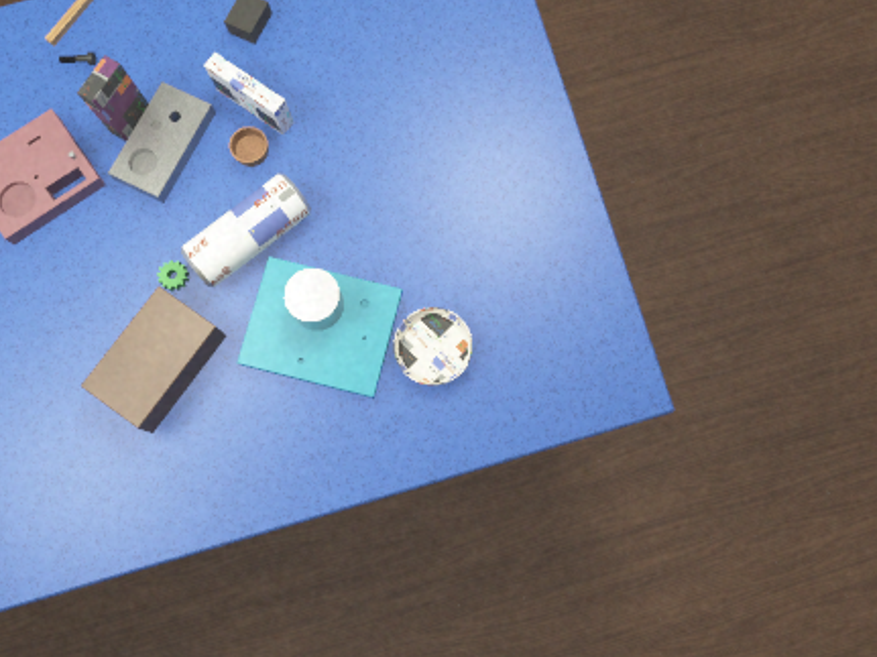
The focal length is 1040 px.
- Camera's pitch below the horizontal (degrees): 79 deg
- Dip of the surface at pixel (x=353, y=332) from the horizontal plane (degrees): 1 deg
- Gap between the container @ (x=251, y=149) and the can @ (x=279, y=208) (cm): 3.1 cm
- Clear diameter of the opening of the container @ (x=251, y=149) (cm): 3.7 cm
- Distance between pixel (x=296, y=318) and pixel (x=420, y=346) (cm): 13.2 cm
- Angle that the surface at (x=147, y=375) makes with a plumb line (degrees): 90 deg
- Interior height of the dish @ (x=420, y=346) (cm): 1.5 cm
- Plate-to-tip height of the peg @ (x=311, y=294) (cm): 4.7 cm
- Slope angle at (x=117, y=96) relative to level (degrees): 90 deg
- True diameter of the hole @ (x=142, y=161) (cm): 3.1 cm
